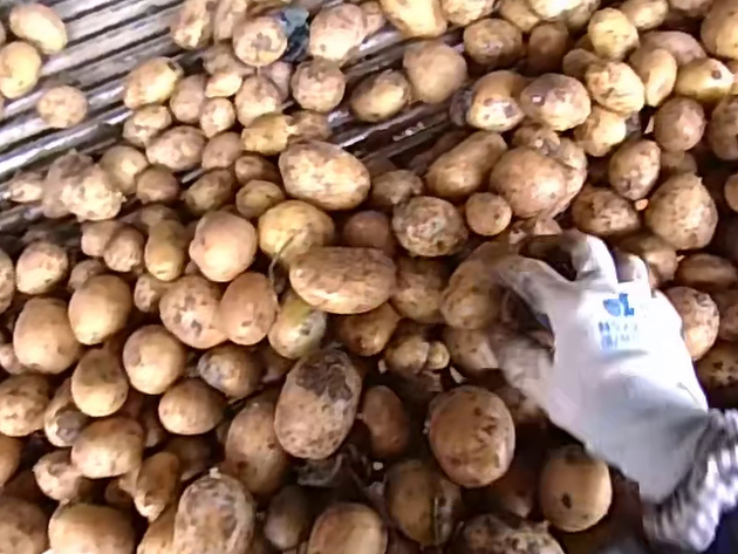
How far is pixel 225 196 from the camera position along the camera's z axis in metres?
0.585

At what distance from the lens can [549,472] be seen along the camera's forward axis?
446 millimetres

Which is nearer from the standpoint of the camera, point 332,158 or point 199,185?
point 332,158

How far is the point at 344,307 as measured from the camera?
1.568ft

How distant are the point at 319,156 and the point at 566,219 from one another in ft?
0.673

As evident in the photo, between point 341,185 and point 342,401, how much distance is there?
0.161 m

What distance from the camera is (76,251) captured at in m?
0.585

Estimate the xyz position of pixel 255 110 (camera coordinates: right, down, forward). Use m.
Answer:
(-0.097, -0.144, 0.612)

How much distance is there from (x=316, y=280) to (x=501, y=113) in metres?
0.203

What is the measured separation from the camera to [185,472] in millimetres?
506

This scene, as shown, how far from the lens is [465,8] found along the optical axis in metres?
0.622

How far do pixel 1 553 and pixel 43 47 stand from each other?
0.444m

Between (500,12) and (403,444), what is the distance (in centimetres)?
40.0

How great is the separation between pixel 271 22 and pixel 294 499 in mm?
378

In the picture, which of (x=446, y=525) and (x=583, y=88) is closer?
(x=446, y=525)

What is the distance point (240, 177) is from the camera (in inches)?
22.73

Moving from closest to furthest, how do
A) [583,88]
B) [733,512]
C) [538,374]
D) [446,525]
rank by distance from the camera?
1. [733,512]
2. [538,374]
3. [446,525]
4. [583,88]

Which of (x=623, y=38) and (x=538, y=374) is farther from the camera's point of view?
(x=623, y=38)

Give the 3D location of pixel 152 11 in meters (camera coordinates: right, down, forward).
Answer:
(-0.217, -0.268, 0.707)

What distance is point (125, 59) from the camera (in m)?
0.680

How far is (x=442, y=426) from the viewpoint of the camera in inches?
17.52

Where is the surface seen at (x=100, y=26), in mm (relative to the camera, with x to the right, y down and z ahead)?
(-265, -247, 694)

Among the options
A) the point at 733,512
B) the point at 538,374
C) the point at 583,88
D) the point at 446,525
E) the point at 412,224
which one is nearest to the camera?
the point at 733,512
